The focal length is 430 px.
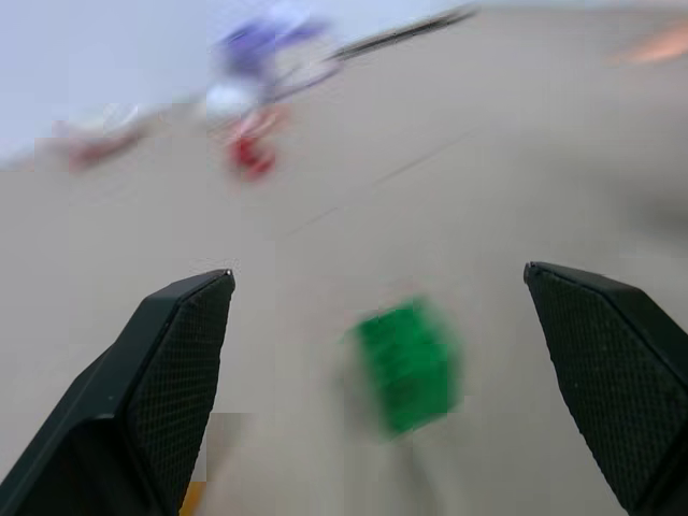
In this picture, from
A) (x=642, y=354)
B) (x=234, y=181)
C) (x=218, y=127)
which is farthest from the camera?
(x=218, y=127)

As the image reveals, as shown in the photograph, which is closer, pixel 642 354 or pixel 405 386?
pixel 642 354

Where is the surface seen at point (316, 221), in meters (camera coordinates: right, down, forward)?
(-0.019, -0.025, 0.298)

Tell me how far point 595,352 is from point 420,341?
82mm

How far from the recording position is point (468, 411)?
16.5 cm

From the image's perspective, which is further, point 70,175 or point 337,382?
point 70,175

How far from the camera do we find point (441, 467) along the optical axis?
0.497ft

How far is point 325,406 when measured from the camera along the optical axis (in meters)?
0.178

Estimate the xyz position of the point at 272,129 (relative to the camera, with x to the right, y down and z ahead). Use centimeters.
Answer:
(-7.8, -13.9, 46.1)

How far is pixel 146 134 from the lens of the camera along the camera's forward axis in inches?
20.95

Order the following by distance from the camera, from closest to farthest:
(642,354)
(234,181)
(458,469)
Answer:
(642,354)
(458,469)
(234,181)

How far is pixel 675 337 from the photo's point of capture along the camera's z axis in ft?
0.207

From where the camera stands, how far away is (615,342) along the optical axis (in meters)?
0.069

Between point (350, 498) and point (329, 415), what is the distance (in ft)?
0.112

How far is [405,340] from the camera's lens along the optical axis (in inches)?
6.12

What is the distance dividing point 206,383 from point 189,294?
0.018m

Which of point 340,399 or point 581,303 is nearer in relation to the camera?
point 581,303

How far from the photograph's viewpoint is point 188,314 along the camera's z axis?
2.92 inches

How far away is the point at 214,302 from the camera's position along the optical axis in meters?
0.088

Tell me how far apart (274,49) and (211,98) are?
10.9 centimetres

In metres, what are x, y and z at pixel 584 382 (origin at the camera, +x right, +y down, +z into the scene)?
(0.045, 0.024, 0.079)

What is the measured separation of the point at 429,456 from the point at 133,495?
0.394ft

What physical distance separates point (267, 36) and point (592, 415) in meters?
0.571
